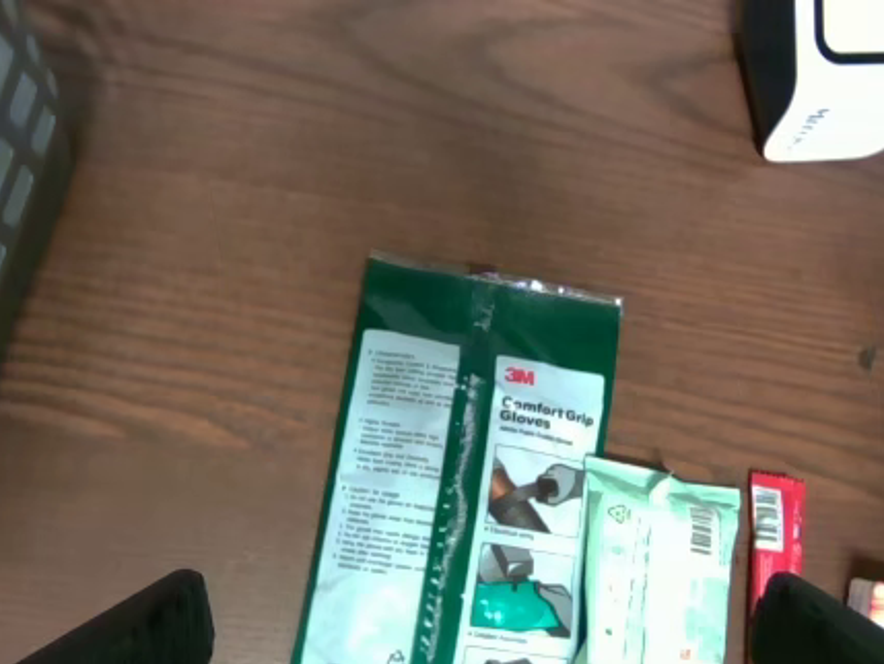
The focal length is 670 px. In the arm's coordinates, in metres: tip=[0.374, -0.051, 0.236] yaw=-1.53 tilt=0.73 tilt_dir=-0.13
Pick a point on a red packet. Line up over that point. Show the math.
Red packet: pixel (775, 491)
Going straight down, the gripper lands at: (401, 567)
Gap right in the picture: about 0.197 m
Gap up in the picture: about 0.039 m
Picture right, in the arm's axes = (cos(yaw), sin(yaw)) = (cos(-1.53), sin(-1.53)) = (0.041, -0.999)
Picture up, in the arm's axes = (-sin(yaw), cos(yaw)) = (0.999, 0.041)
Move = gap right * picture right + gap up * picture up = 0.197 * (0.041, -0.999) + 0.039 * (0.999, 0.041) = (0.047, -0.195) m
New position = tip + move = (0.374, -0.051) + (0.047, -0.195) = (0.421, -0.246) m
Distance to move = sqrt(0.047^2 + (-0.195)^2) = 0.201 m
Already lined up (within 0.02 m)? 0.201 >= 0.02, so no
